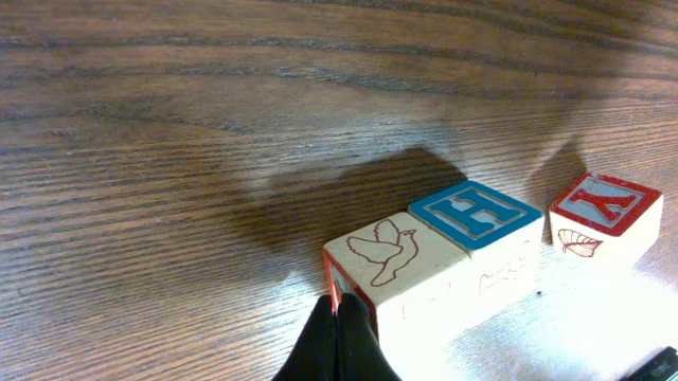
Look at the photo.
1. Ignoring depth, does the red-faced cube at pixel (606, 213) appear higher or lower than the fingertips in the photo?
In the photo, the red-faced cube at pixel (606, 213) appears higher than the fingertips.
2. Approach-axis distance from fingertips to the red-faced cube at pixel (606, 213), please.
About 0.055 meters.
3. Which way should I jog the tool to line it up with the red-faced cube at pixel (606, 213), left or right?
That's right.
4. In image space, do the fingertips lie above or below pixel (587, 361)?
The fingertips appear above pixel (587, 361) in the photo.
